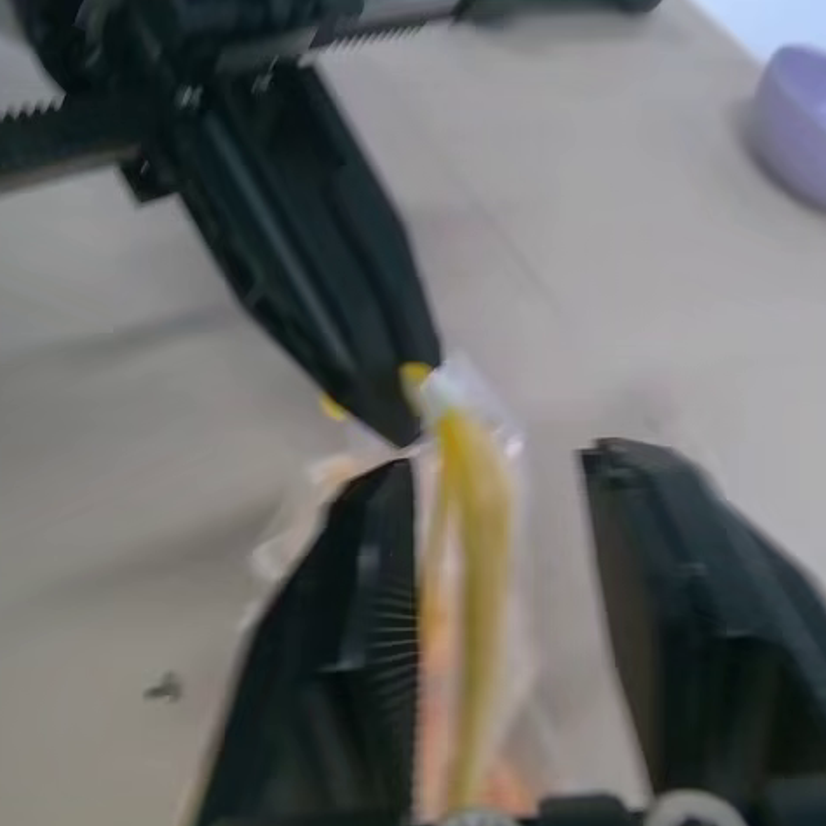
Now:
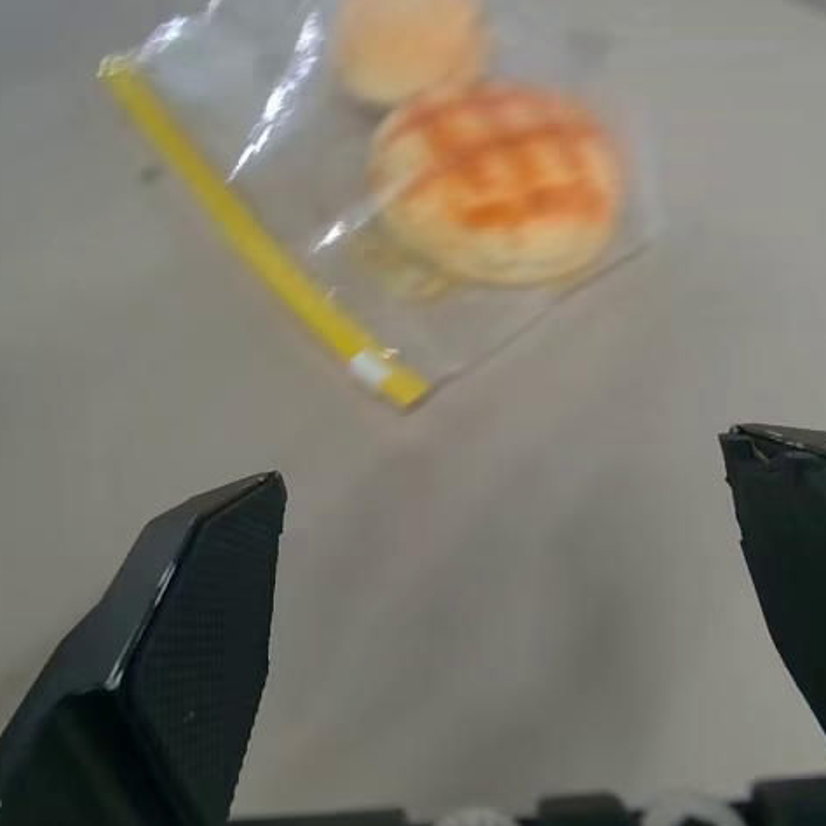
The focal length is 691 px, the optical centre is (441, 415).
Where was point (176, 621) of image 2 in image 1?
on the gripper
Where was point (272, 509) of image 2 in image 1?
on the gripper
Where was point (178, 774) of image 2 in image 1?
on the gripper
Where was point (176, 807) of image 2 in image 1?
on the gripper
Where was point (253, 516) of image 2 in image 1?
on the gripper
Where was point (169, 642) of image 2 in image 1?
on the gripper
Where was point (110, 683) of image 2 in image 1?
on the gripper
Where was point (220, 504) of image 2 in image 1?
on the gripper
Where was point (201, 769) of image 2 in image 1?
on the gripper
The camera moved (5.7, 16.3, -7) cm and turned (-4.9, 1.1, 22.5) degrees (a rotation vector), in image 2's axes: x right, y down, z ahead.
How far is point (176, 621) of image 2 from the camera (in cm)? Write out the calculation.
Match in image 1: it moves with the camera, so can't triangulate
Estimated depth: about 6.7 cm
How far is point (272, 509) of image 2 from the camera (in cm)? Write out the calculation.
Match in image 1: it moves with the camera, so can't triangulate
Estimated depth: about 10.0 cm
